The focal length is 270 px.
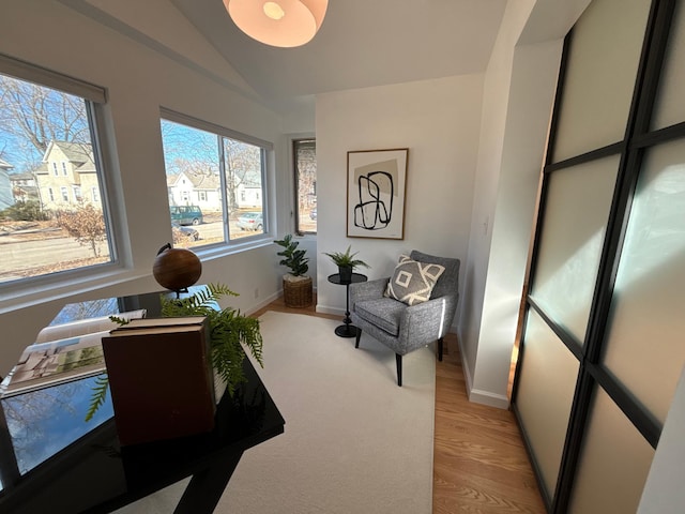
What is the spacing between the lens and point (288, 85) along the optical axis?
2.82 meters

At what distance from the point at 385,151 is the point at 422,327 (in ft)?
5.87

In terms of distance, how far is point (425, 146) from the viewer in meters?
2.68

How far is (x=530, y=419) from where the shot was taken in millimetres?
1558

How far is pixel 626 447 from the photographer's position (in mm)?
814

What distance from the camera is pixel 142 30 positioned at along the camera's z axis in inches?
72.2

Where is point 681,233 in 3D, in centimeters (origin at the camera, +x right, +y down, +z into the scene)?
(86, -6, 68)

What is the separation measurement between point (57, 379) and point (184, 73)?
248cm

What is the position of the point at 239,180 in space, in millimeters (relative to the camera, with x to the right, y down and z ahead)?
(-1254, -929, 3266)

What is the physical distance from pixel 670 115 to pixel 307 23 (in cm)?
133

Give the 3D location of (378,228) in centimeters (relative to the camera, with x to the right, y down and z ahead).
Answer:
(40, -31, 297)

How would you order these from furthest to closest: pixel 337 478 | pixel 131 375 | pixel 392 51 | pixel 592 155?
1. pixel 392 51
2. pixel 337 478
3. pixel 592 155
4. pixel 131 375

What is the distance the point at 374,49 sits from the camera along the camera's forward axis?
229 cm

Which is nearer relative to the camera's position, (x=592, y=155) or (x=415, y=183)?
(x=592, y=155)

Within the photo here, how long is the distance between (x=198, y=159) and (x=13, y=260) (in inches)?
63.1

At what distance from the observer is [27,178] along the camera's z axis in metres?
1.54

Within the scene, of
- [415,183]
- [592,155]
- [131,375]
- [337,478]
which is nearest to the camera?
[131,375]

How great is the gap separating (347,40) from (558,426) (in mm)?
2925

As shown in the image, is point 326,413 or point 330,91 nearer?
point 326,413

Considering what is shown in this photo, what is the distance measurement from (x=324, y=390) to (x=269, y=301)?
193 centimetres

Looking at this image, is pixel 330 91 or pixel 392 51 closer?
pixel 392 51

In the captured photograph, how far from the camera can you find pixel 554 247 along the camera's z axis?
1.40 m

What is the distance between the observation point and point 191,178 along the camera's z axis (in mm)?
2646
